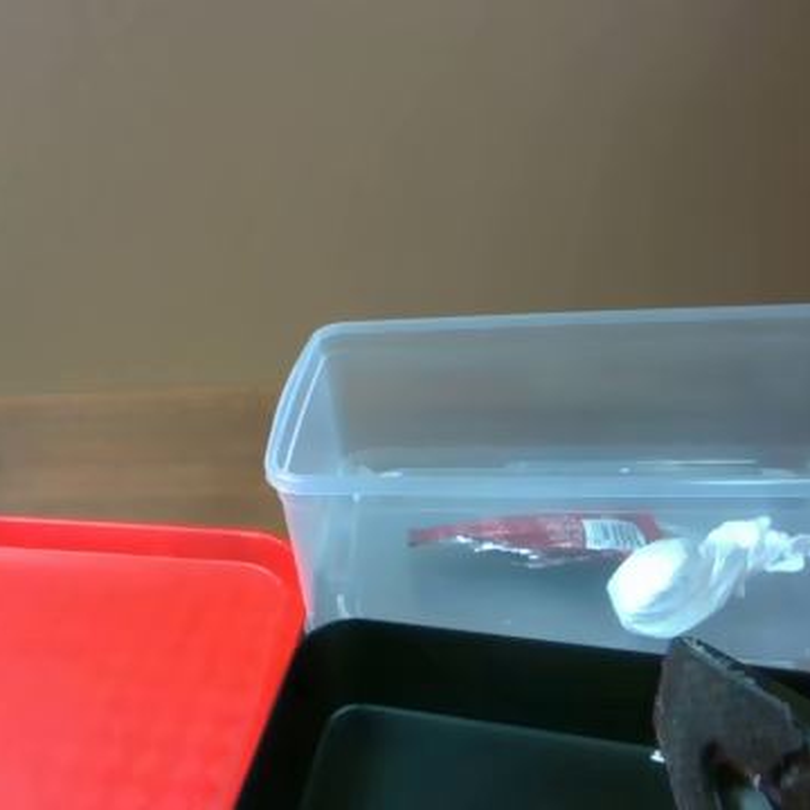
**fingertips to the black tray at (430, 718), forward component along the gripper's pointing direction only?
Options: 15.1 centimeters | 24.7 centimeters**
15.1 centimeters

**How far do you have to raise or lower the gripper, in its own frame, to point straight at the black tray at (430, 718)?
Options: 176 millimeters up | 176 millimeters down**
176 millimeters down

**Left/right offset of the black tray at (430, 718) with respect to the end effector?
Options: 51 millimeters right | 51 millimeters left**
51 millimeters right

